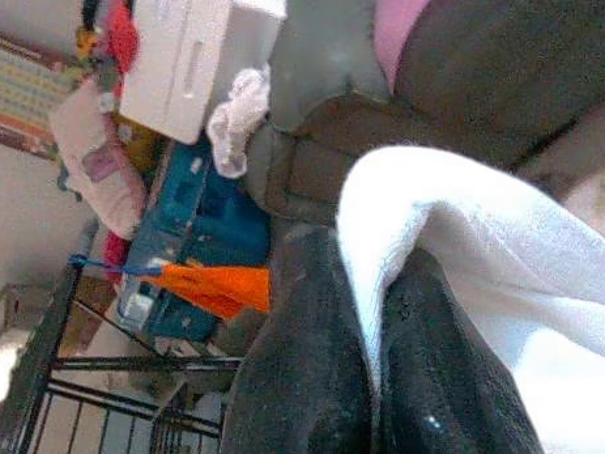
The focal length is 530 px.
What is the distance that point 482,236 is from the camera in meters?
0.09

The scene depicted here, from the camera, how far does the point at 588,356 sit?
0.10m

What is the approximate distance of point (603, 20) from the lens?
0.79 metres

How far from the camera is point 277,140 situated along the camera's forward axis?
1.04 metres

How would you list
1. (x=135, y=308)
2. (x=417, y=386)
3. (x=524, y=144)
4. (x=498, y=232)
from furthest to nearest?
(x=135, y=308)
(x=524, y=144)
(x=498, y=232)
(x=417, y=386)

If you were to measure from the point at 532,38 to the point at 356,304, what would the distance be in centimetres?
86.1

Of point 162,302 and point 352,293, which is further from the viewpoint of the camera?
point 162,302

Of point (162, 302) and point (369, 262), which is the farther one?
point (162, 302)

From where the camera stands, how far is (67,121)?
4.317 feet

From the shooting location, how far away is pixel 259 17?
103.8 centimetres

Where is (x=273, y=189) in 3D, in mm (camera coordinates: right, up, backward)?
(-60, 79, -1106)

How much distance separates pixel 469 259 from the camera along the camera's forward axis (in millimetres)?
92

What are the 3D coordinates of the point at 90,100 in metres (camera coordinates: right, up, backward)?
(-0.514, 0.308, -1.300)

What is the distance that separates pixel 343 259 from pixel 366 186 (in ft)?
0.04

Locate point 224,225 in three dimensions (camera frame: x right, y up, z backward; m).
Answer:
(-0.171, 0.003, -1.162)

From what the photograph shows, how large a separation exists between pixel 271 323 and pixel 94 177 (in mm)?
1335

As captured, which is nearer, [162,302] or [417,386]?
[417,386]

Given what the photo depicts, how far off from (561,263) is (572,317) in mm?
13

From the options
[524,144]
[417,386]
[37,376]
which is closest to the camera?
[417,386]

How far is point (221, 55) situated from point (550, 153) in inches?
27.18

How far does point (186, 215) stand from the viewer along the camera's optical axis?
3.744ft

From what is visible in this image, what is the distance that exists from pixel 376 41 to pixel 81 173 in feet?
2.58

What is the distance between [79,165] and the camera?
4.228ft
